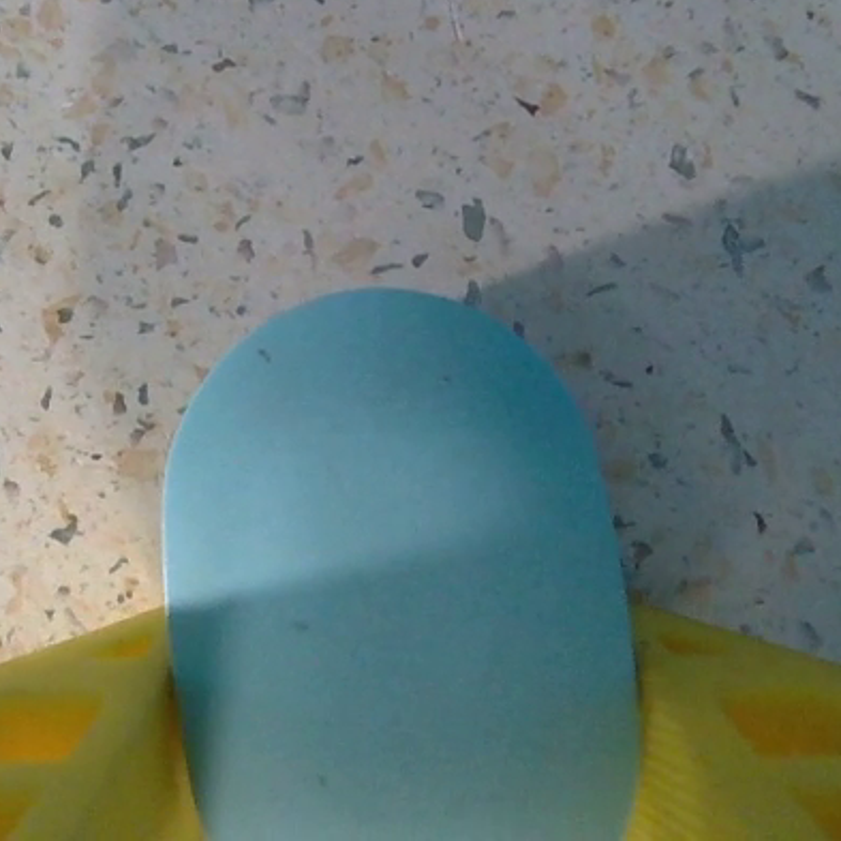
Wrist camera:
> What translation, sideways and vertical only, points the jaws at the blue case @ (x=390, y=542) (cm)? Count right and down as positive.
[-0.1, -2.4]
